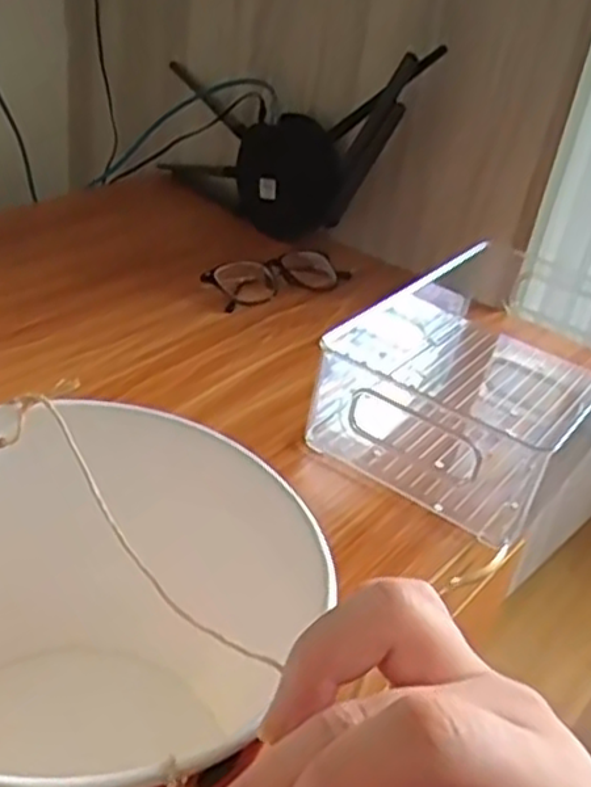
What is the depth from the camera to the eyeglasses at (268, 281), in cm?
74.1
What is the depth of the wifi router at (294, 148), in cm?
81.2
